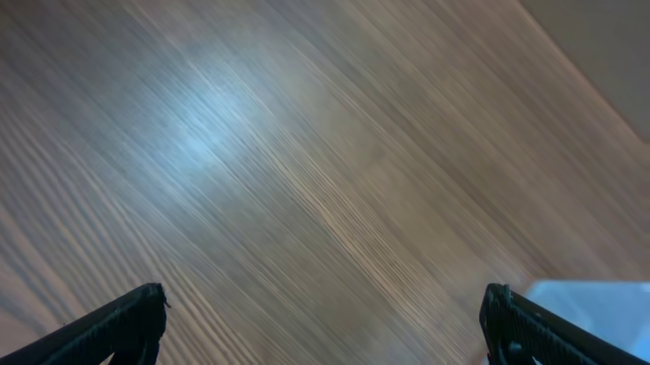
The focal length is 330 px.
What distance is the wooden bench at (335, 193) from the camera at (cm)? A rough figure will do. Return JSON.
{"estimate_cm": 33}
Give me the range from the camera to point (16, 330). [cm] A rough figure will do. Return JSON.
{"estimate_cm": 26}
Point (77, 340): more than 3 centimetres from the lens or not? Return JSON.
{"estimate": true}
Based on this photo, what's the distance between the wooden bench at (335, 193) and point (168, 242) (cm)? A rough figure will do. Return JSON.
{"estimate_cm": 16}
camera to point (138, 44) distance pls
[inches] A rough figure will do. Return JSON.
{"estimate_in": 12}
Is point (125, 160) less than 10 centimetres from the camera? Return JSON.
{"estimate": false}
